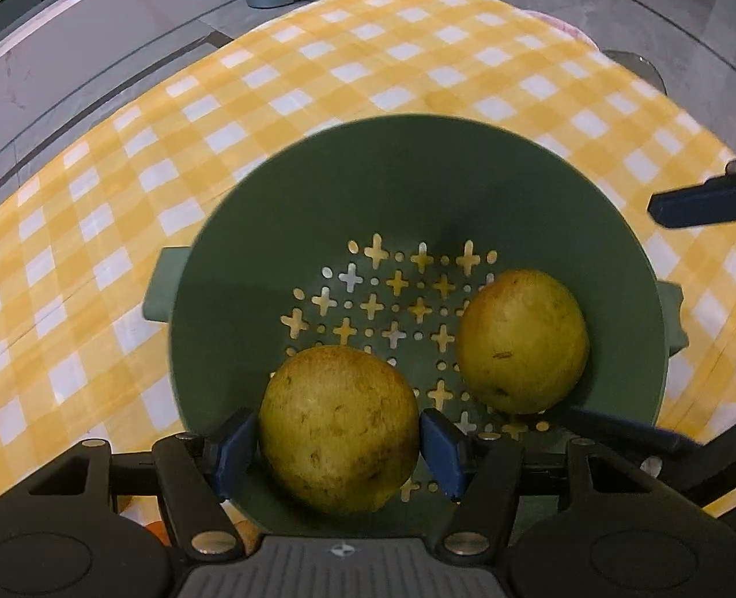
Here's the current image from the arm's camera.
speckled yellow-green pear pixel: (339, 428)
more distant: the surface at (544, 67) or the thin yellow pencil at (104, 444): not in view
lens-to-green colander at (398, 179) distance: 22cm
